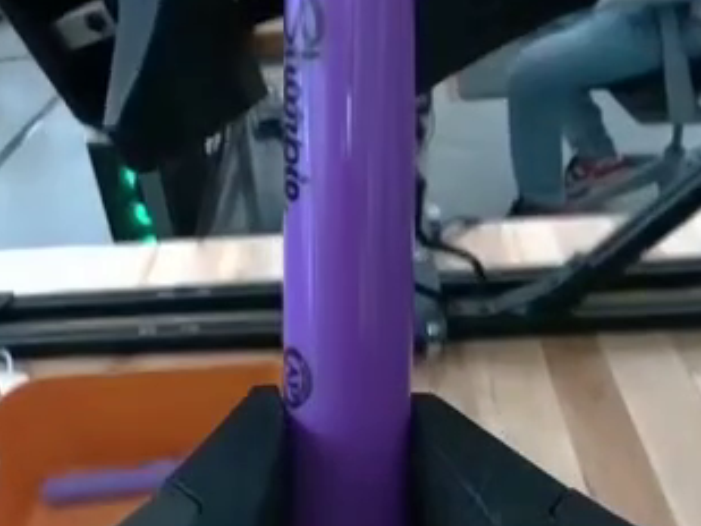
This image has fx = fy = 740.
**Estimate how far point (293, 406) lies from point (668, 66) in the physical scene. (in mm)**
~2170 millimetres

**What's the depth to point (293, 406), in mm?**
~94 millimetres

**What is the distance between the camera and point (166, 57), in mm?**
~142 millimetres

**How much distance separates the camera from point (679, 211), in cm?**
~53 centimetres

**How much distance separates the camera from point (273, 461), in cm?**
~8 centimetres

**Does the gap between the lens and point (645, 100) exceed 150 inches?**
No

